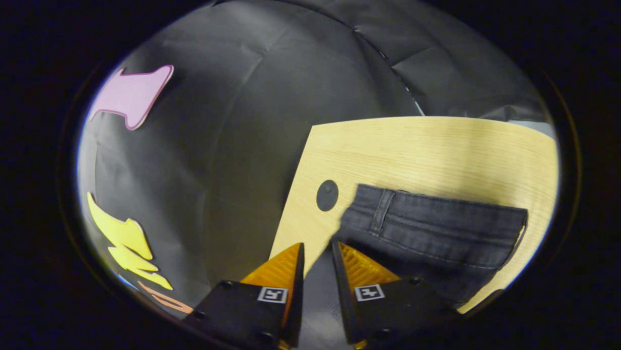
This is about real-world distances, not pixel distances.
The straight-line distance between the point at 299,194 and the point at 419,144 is 9.9 in.
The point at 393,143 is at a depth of 6.7 in.
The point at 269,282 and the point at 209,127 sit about 11.2 in from each other.
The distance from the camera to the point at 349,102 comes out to 13.5 in.
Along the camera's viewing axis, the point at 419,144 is 5.5 in out.
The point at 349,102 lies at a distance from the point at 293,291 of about 15.7 in.
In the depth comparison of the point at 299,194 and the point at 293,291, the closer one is the point at 293,291.
